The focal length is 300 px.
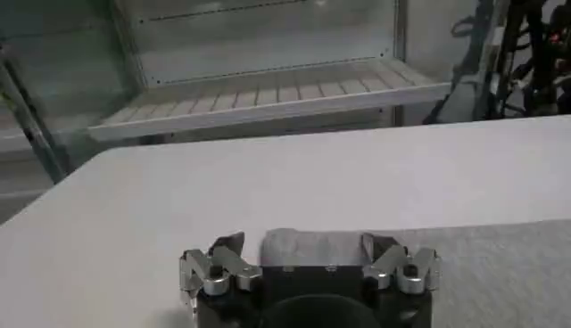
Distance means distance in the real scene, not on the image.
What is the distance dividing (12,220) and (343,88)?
2.322 feet

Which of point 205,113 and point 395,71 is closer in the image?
point 205,113

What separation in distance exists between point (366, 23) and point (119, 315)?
105.3 centimetres

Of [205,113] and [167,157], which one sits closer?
[167,157]

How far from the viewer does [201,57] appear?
1.014 meters

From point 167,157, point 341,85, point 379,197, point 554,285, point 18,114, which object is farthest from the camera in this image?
point 341,85

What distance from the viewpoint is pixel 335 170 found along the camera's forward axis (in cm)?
32.0

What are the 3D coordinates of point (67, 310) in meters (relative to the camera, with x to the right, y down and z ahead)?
(-0.148, 0.096, 0.197)

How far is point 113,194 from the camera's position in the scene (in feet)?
1.048

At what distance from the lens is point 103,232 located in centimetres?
26.5

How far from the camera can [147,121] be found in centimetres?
73.6

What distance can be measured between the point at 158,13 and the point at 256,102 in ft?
1.622

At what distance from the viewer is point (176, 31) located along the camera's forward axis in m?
0.973

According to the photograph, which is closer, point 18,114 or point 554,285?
point 554,285

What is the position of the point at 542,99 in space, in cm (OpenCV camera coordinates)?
(66.2, -17.7, 75.6)

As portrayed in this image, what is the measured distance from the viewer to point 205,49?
1004 millimetres

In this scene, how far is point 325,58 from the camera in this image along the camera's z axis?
103.3 cm

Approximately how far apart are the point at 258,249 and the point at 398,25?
986 mm

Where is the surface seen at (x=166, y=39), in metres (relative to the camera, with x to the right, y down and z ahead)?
(-0.403, -0.431, 0.983)

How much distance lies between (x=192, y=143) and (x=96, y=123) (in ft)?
1.723

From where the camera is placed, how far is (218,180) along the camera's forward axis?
325 millimetres

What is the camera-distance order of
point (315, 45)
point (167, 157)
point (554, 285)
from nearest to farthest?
point (554, 285)
point (167, 157)
point (315, 45)

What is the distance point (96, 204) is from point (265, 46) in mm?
845
